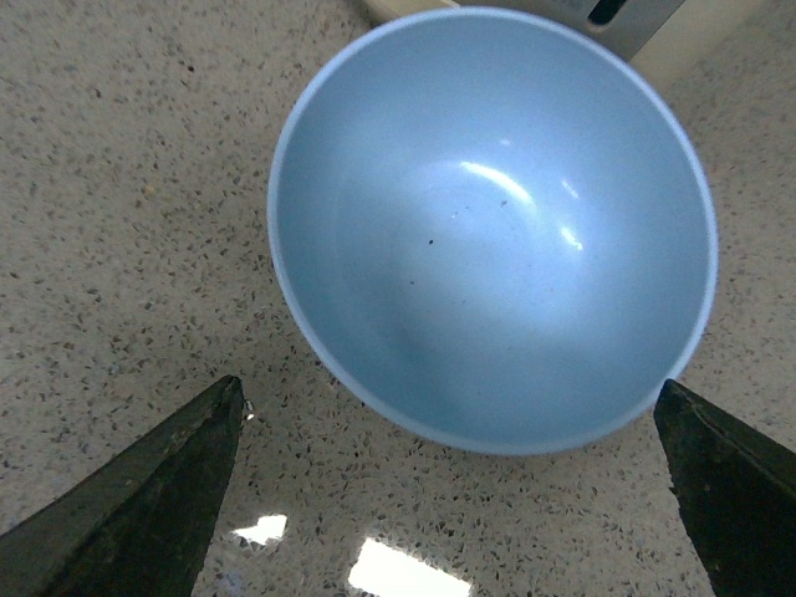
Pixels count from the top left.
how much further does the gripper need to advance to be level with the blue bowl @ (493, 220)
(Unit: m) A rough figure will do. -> Roughly 0.11 m ahead of the tips.
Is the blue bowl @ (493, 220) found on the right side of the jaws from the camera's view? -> yes
